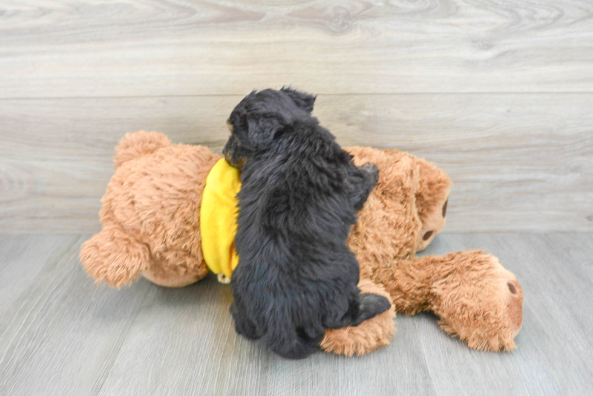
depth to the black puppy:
51.8 cm.
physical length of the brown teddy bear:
45.6 cm.
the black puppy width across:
11.3 cm.
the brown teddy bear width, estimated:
21.5 cm.
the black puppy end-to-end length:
25.6 cm.
